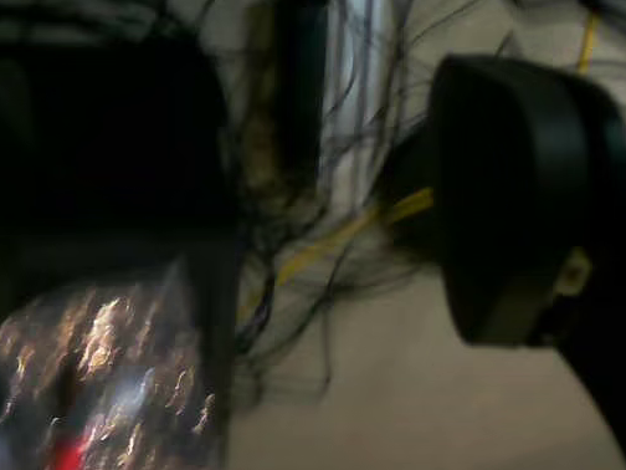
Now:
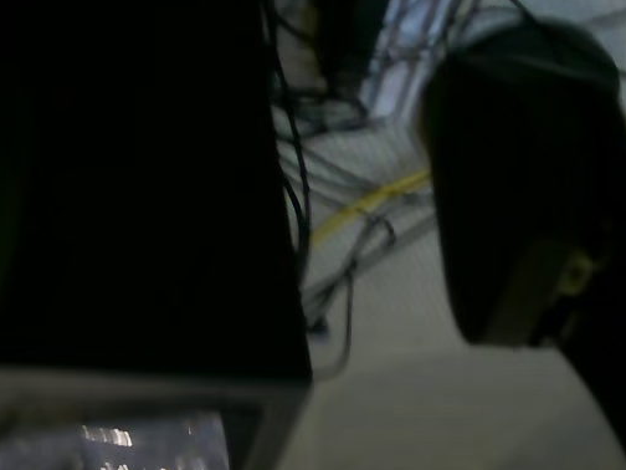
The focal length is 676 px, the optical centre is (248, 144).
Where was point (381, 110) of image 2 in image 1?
[337, 201]
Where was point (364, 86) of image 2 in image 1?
[318, 182]
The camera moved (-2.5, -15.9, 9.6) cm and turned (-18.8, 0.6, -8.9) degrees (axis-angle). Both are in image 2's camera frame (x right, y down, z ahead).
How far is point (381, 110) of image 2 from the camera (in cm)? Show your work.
Match in image 1: (337, 201)
Lens distortion: small
Without the rotation = (337, 201) rotated by (18.8, -0.6, 8.9) degrees = (339, -10)
Disparity in y = -10 - 110 = -120 px
Pixels from centre = -10 - 144 = -154 px
Depth = (focal length * move down - pixels from centre * move ahead) / disparity = (676 * (-15.9) - (-154) * 9.6) / (-120) = (-10748.4 - (-1478.4)) / (-120) = -9270 / (-120) = 77.2 cm
